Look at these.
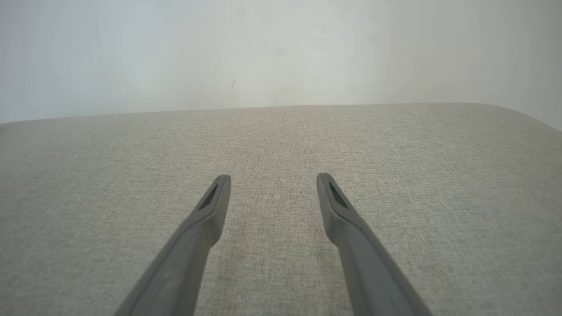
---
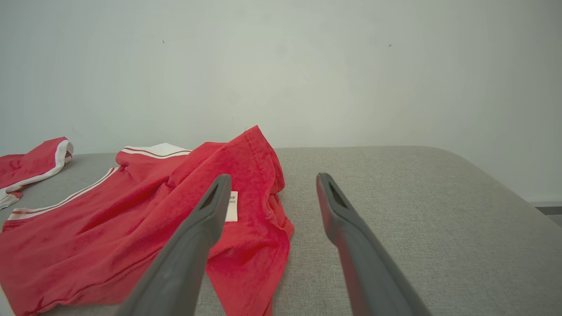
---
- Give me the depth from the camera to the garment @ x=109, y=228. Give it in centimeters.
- 26.1cm
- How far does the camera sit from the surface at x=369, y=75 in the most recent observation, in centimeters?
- 53.2cm
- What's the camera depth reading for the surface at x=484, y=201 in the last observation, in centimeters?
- 28.0cm
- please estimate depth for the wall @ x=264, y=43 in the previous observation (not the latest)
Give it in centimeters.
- 40.9cm
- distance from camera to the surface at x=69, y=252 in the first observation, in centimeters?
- 13.0cm
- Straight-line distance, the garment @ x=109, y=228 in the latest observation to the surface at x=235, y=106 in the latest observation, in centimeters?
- 43.2cm
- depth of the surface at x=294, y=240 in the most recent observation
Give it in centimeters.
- 23.8cm
